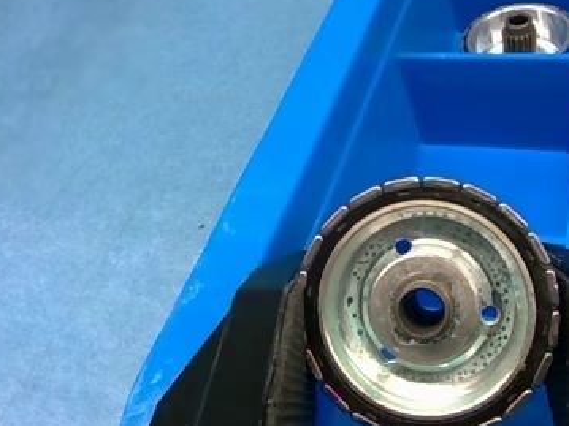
Q: What distance is the roller seen at (431, 306) from the camera at?
A: about 9.4 cm
Q: I'm wondering how far point (420, 415) is from the roller seen at (431, 306).
A: about 1.6 cm
Q: How far from the camera would you say point (333, 68) is?
A: about 15.1 cm
